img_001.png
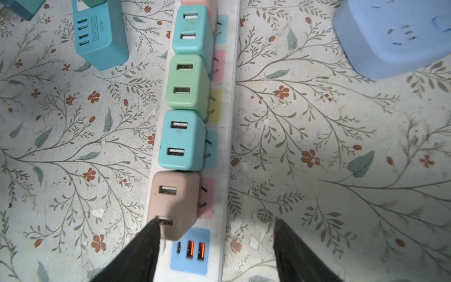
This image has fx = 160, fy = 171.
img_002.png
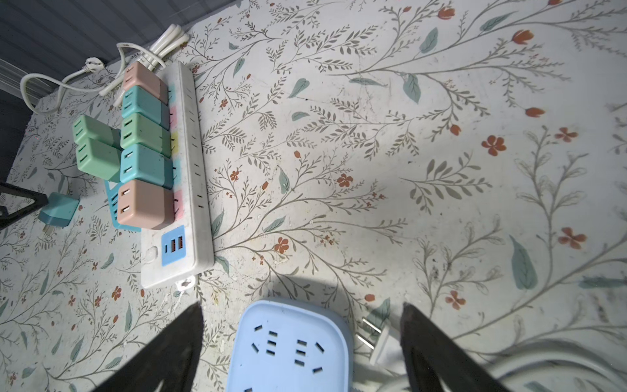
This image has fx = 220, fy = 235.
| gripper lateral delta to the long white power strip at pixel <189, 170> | 5 in left |
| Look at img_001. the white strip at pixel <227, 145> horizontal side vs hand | right |
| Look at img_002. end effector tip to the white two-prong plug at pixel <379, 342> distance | 5 in |
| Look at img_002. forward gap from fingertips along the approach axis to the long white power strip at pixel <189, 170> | 7 in |
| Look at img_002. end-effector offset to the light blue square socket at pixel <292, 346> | 0 in left / 4 in down / 2 in forward |
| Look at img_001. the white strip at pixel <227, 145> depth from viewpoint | 6 in |
